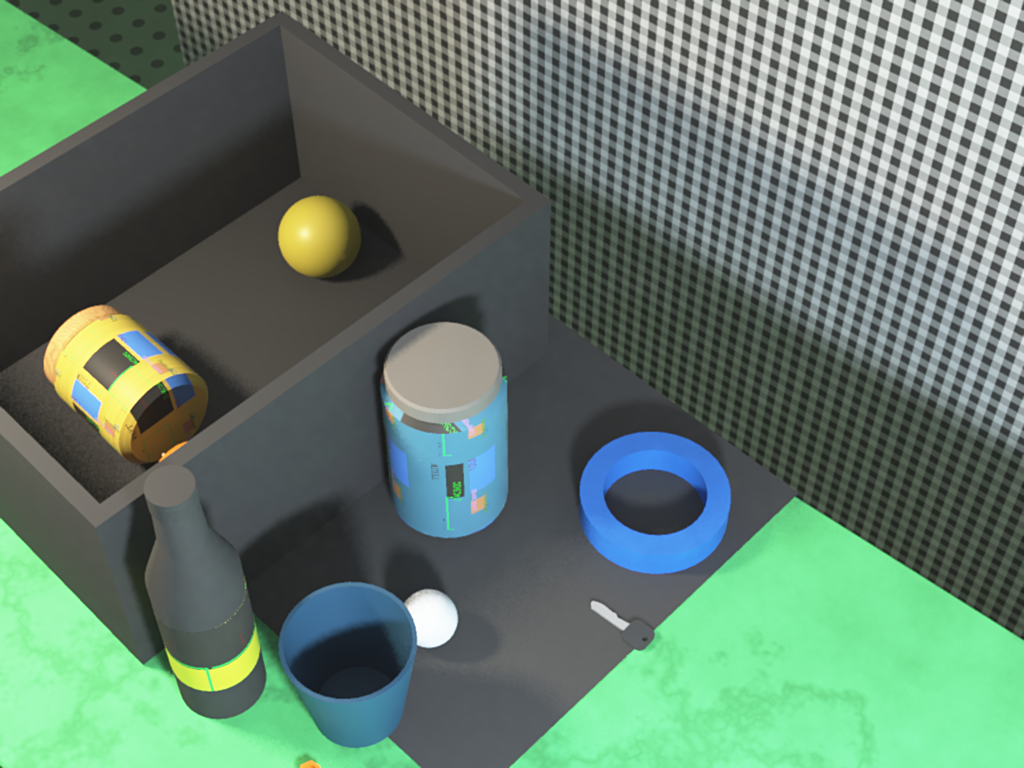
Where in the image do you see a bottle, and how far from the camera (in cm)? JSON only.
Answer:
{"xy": [201, 602], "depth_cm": 104.6}

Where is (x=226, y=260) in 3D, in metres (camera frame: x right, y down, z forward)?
(-0.237, -0.103, 1.416)

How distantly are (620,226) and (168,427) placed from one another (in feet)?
2.12

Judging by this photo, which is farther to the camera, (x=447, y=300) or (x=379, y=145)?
(x=379, y=145)

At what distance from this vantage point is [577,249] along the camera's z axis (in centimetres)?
183.5

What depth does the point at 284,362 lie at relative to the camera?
134.7 centimetres

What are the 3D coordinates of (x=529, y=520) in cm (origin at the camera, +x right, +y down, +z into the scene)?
(1.3, 10.1, 125.6)

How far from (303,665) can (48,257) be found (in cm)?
39.8

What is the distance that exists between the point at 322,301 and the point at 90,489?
9.67 inches

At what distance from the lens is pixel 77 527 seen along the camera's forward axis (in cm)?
108.5

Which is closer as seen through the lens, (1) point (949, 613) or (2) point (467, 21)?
(1) point (949, 613)

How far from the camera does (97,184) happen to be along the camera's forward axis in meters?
1.30

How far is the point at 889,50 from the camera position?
137.0cm

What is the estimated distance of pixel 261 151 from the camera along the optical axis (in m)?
1.42

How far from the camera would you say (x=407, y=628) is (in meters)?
1.11

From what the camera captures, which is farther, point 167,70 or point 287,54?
point 167,70

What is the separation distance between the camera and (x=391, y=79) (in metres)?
1.87

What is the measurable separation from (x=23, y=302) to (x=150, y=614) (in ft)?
1.00
